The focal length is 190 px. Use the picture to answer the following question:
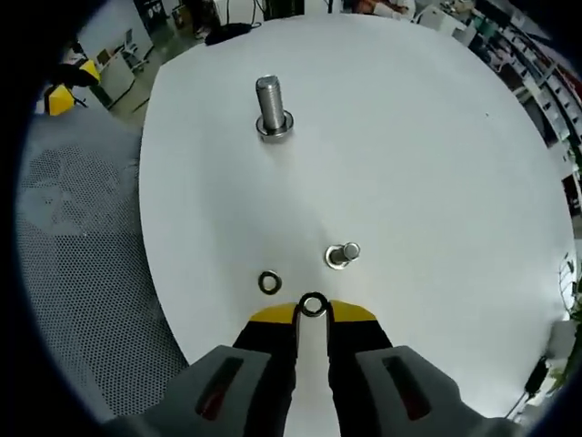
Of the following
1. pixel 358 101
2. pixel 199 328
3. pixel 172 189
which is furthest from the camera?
pixel 358 101

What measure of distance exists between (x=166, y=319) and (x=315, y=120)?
26.6cm

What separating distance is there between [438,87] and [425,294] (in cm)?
34.3

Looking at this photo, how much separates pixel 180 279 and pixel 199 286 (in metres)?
0.024

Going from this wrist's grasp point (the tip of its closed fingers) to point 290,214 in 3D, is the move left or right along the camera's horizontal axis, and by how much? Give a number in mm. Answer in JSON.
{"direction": "left", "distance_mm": 22}

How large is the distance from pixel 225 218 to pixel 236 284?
2.36 inches

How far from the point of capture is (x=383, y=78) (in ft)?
0.712

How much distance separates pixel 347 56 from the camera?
0.233 meters

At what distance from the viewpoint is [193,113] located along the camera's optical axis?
0.670ft

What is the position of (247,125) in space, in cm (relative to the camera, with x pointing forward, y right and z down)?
(19.3, -6.3, -10.5)

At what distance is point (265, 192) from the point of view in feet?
0.562

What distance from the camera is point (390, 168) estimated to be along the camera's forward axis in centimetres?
17.6

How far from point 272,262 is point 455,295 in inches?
7.50

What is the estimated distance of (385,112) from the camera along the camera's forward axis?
19.7 cm

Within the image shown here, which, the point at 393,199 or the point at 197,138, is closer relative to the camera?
the point at 393,199

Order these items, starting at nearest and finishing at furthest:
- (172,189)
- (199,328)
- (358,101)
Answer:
(199,328)
(172,189)
(358,101)

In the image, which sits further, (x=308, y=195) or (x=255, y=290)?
(x=308, y=195)

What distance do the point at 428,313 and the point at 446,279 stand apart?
0.038m

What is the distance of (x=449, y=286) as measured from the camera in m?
0.145

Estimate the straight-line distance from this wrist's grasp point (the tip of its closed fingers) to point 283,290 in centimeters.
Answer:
3.6

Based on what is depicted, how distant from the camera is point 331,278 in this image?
15.2cm

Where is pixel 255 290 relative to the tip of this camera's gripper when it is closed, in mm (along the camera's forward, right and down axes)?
(22, -52, 6)

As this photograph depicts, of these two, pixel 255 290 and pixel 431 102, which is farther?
pixel 431 102

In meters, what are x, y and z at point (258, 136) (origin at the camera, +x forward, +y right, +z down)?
(0.188, -0.048, -0.088)

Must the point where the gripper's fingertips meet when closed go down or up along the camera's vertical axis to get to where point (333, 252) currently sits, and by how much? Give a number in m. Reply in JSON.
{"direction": "up", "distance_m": 0.028}

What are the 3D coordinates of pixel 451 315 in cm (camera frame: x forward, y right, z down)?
(13.7, 15.5, 10.2)

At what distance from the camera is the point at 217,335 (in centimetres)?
13.9
